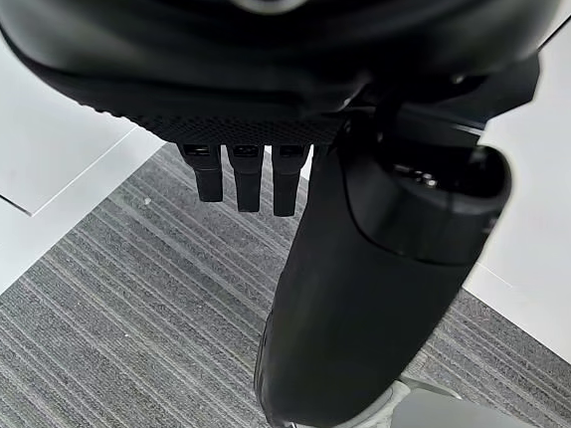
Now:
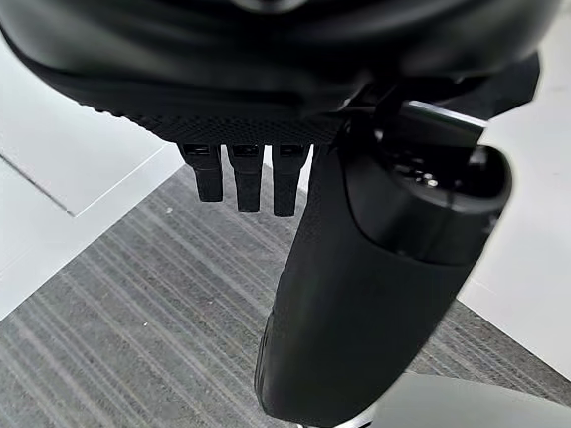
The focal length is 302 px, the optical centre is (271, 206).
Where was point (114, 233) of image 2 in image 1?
[83, 230]
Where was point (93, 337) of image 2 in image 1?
[65, 354]
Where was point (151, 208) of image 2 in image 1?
[126, 199]
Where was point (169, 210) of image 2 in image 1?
[147, 201]
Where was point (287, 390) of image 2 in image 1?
on the gripper
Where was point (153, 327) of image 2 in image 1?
[136, 339]
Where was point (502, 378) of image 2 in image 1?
[512, 371]
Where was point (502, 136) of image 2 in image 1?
[557, 117]
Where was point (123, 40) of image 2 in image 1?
on the gripper
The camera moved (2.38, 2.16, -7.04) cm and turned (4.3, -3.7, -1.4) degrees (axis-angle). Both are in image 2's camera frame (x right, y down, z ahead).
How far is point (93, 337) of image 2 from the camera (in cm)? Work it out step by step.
Same point in image 1: (65, 354)
Lens distortion: small
Corrected for the turn = (65, 354) rotated by (-4.3, 3.7, 1.4) degrees = (81, 371)
Disparity in y = 371 − 337 = 34 px
Pixels from centre = 371 − 206 = 165 px
Depth = (focal length × move down − pixels from centre × move ahead) / disparity = (302 × 2.16 − 165 × (-7.04)) / 34 = (652.32 − (-1161.6)) / 34 = 1813.92 / 34 = 53.4 cm
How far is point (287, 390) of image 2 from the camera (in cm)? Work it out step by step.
Same point in image 1: it moves with the camera, so can't triangulate
Depth by eye ≈ 7.8 cm
